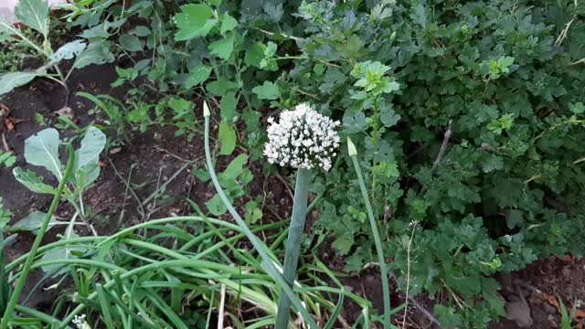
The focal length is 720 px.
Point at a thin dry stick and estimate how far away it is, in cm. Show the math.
Pixel: (442, 148)
Edge pixels: (432, 173), (452, 121)
Span in the image = √((452 - 432)² + (173 - 121)²) = 56 px
Physical span ≈ 6.0 cm
Depth = focal length × physical span / span in the image = 720 × 6.0 / 56 = 77.1 cm
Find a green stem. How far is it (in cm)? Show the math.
Pixel: (376, 143)
Edge pixels: (373, 197), (377, 99)
Span in the image = √((377 - 373)² + (197 - 99)²) = 98 px
Physical span ≈ 10.0 cm
Depth = focal length × physical span / span in the image = 720 × 10.0 / 98 = 73.5 cm
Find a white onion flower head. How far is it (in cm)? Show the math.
Pixel: (302, 139)
Edge pixels: (268, 139), (339, 140)
Span in the image = √((339 - 268)² + (140 - 139)²) = 71 px
Physical span ≈ 5.6 cm
Depth = focal length × physical span / span in the image = 720 × 5.6 / 71 = 56.8 cm
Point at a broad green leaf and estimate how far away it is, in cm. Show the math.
Pixel: (34, 223)
Edge pixels: (10, 227), (67, 222)
Span in the image = √((67 - 10)² + (227 - 222)²) = 57 px
Physical span ≈ 7.0 cm
Depth = focal length × physical span / span in the image = 720 × 7.0 / 57 = 88.4 cm
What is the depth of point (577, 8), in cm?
78.2
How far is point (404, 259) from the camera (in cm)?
75.9
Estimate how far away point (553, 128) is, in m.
0.755
